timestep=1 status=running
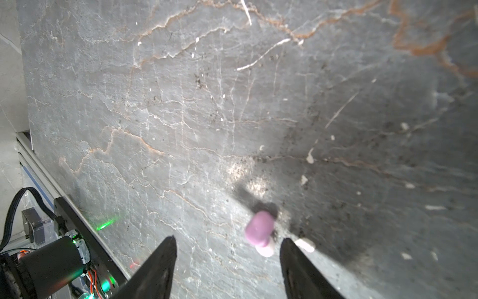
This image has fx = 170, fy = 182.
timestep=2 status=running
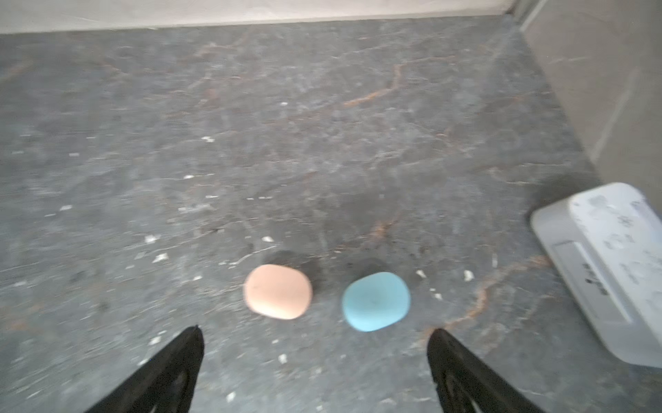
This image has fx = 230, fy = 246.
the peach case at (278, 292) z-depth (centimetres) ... 21
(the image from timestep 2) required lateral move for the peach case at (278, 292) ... left
